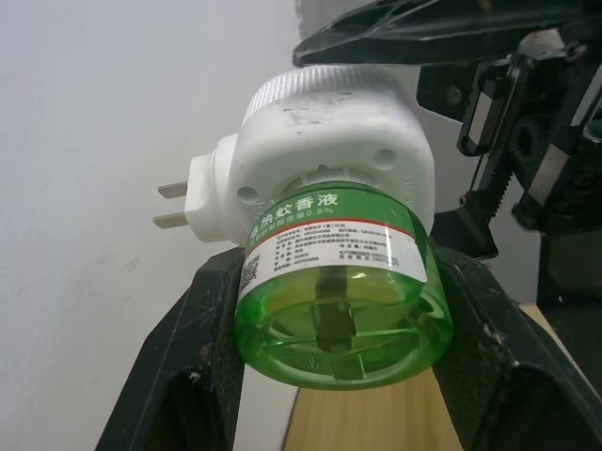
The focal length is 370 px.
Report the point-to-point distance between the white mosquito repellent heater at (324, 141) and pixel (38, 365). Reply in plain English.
The estimated distance from pixel (38, 365) to the white mosquito repellent heater at (324, 141) is 160 millimeters.
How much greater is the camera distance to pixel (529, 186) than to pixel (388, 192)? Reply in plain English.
The front-to-back separation from pixel (388, 192) back to pixel (529, 186) is 33 millimeters.
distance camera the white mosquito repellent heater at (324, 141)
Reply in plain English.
From where the picture was taken, the white mosquito repellent heater at (324, 141) is about 81 millimeters away.
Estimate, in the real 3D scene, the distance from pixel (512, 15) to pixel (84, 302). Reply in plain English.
The distance separating pixel (512, 15) and pixel (84, 302) is roughly 200 millimeters.
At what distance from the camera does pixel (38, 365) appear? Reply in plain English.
Pixel (38, 365) is at a depth of 157 millimeters.
